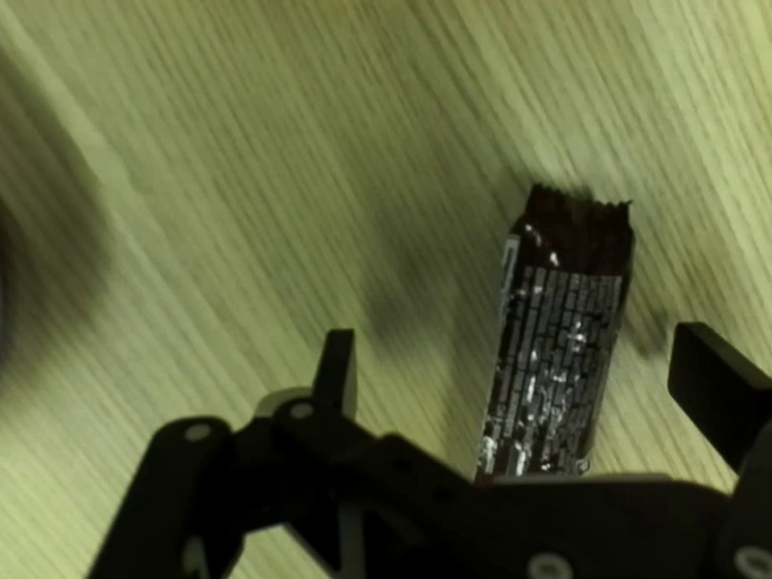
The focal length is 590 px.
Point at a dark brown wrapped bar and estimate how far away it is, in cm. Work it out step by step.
Pixel: (555, 354)
Edge pixels: (500, 331), (614, 345)
Size in pixels = sqrt((614 - 500)**2 + (345 - 331)**2) = 115 px
Real size ~ 2.9 cm
Distance = focal length * real size / size in pixels = 590 * 2.9 / 115 = 14.9 cm
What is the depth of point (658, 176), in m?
0.157
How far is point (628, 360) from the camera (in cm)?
17.4
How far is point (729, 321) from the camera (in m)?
0.169
